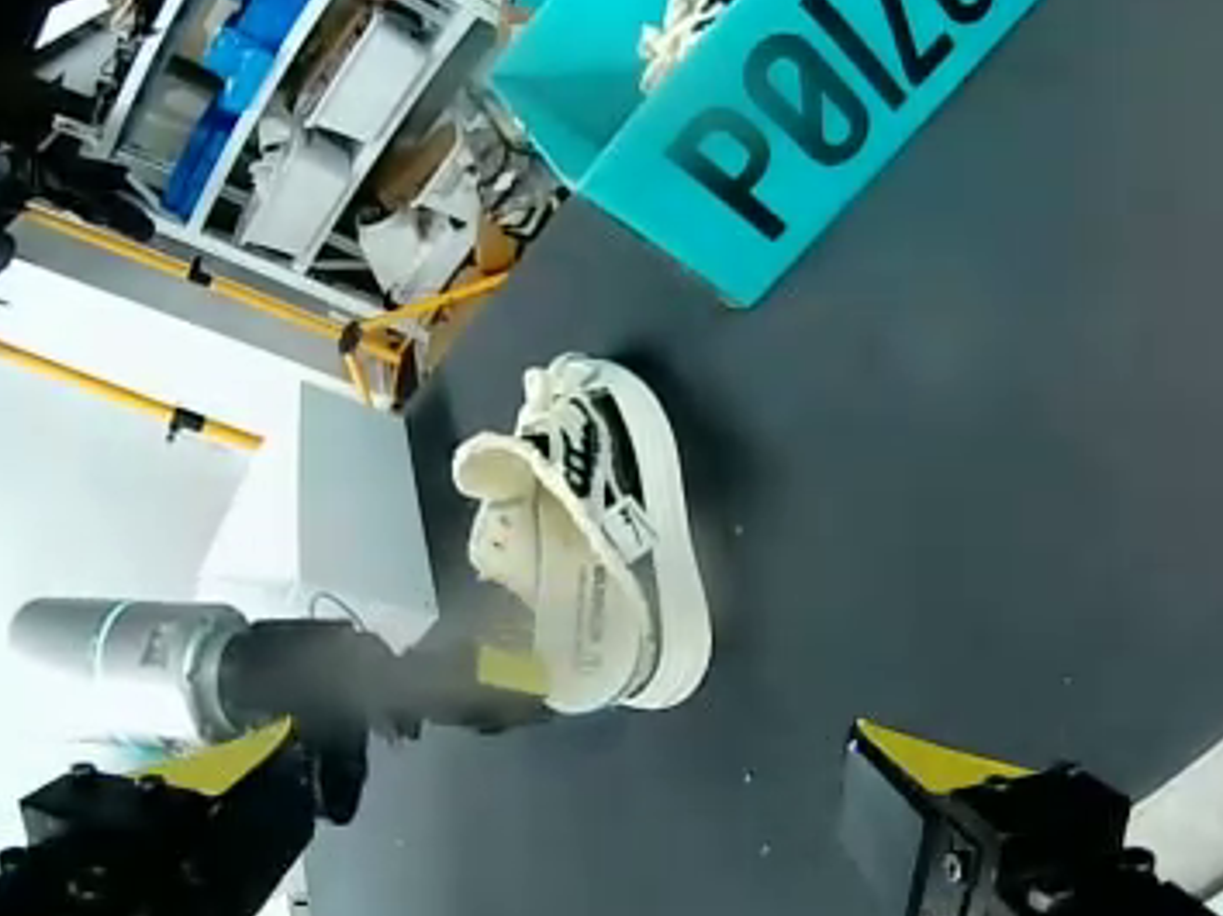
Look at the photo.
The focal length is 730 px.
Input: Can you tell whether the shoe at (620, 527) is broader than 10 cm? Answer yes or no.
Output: Yes.
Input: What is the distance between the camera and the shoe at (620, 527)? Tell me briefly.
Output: The range from the camera to the shoe at (620, 527) is 0.415 m.
